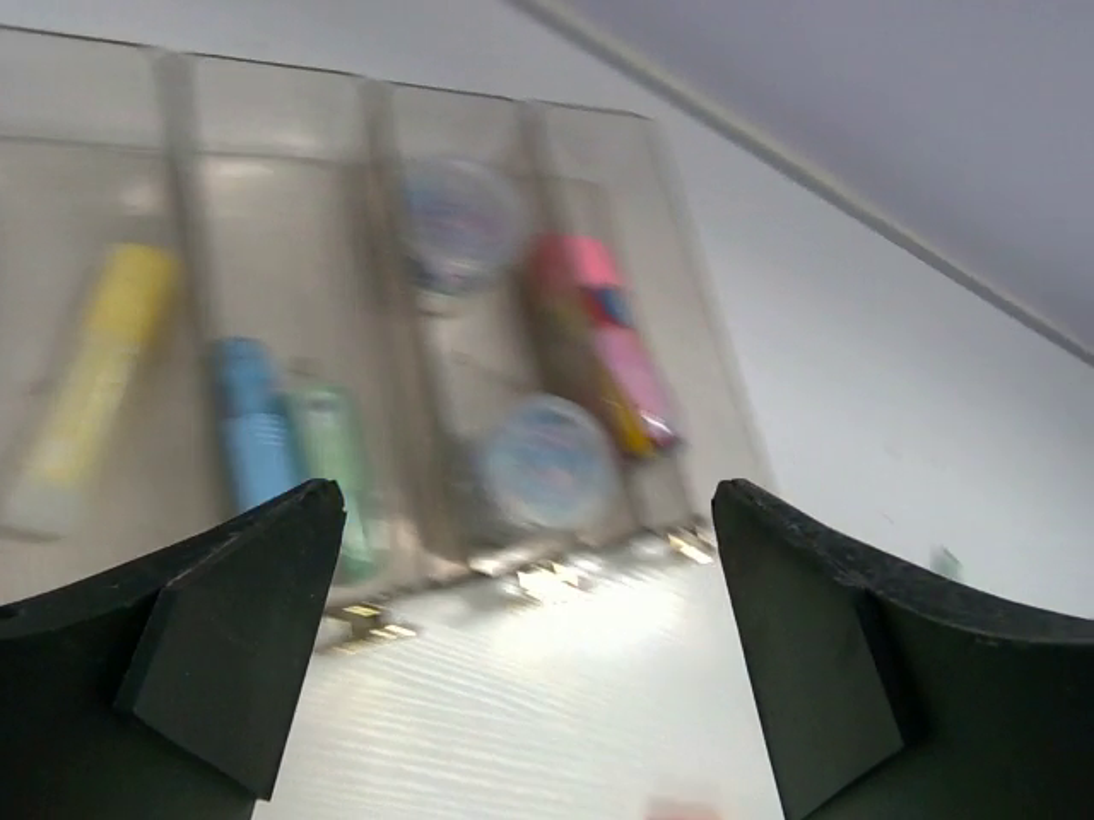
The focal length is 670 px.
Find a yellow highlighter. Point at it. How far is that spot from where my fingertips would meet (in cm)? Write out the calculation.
Where the fingertips would meet: at (525, 492), depth ≈ 14.9 cm
Yellow highlighter: at (134, 289), depth ≈ 27.4 cm
Ahead = object depth - fingertip depth = 27.4 - 14.9 = 12.5 cm
Right of the fingertips ≈ -16.7 cm
Down from the fingertips ≈ -7.0 cm
Distance = √(ahead² + right² + down²) = √(12.5² + (-16.7)² + (-7.0)²) = 22.0 cm
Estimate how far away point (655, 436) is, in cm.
32.2
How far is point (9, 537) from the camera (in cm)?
23.7
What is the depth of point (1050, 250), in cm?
57.5
